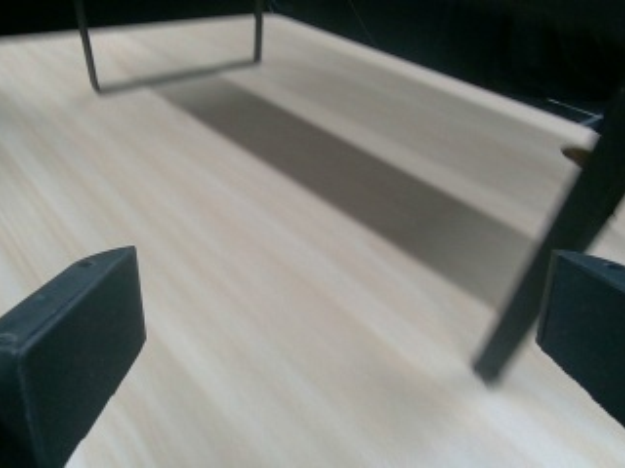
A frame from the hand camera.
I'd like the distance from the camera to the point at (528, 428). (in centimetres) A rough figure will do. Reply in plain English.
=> The camera is separated from the point at (528, 428) by 18 centimeters.
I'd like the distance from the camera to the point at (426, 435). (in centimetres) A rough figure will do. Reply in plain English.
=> The camera is separated from the point at (426, 435) by 17 centimeters.
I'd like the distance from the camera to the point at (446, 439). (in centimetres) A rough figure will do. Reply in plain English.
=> The camera is separated from the point at (446, 439) by 17 centimeters.
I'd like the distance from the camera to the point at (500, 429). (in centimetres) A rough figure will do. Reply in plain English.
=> The camera is separated from the point at (500, 429) by 18 centimeters.
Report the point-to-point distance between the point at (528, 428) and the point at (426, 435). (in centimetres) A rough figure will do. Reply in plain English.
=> The actual distance between the point at (528, 428) and the point at (426, 435) is close to 5 centimeters.
